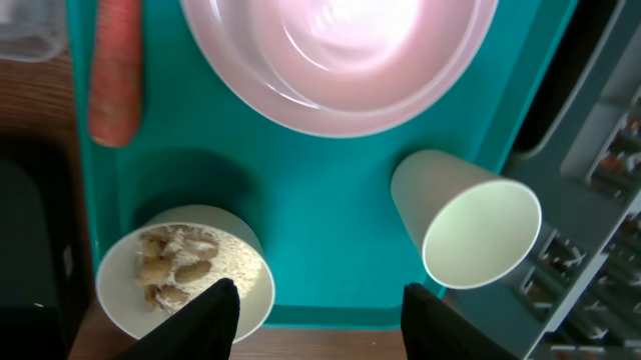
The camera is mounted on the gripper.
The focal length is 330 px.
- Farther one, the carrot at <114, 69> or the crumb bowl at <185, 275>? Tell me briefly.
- the crumb bowl
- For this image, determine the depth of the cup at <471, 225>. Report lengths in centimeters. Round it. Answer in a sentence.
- I'd say 23 cm.
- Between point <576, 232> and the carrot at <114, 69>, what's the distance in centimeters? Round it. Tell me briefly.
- roughly 30 cm
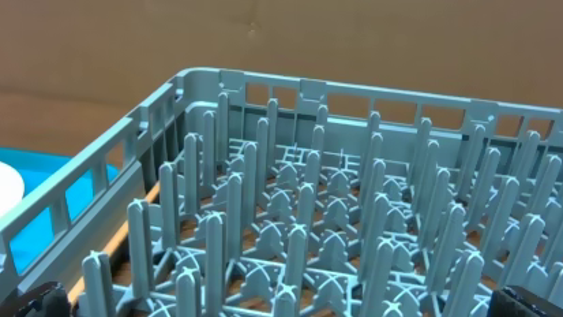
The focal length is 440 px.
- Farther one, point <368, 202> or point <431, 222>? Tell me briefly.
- point <368, 202>
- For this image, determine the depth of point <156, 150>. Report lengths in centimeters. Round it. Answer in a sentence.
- I'd say 43 cm.
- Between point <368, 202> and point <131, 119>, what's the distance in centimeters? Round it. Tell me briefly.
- roughly 23 cm
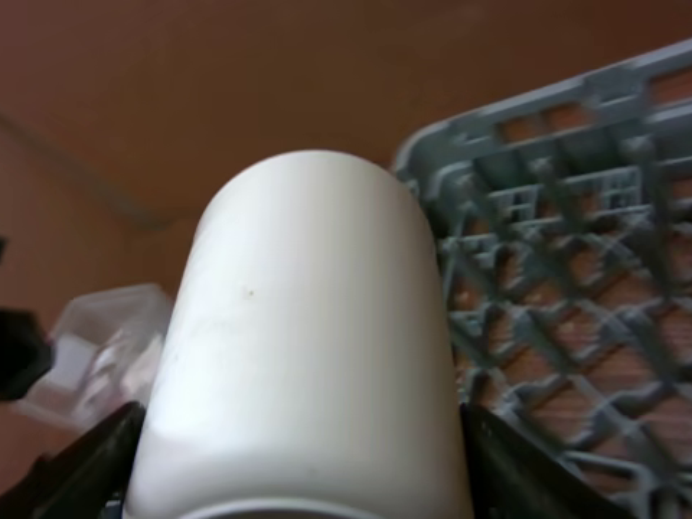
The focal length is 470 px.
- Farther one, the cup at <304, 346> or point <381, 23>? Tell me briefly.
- point <381, 23>
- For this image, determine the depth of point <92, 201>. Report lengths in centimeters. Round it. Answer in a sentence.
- I'd say 98 cm.
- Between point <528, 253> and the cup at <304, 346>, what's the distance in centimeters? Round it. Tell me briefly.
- roughly 33 cm
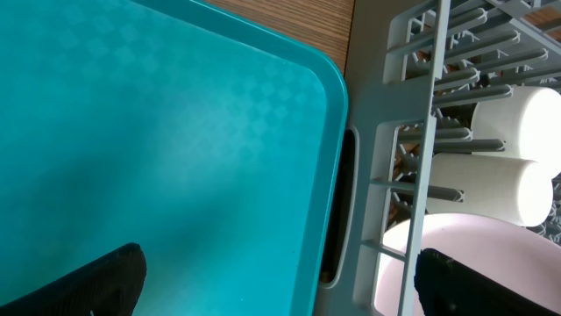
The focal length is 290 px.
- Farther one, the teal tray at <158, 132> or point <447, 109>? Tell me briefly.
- point <447, 109>
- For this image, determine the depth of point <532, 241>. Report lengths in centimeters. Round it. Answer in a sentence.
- I'd say 19 cm.
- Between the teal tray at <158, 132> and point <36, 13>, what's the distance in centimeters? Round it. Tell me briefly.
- roughly 11 cm
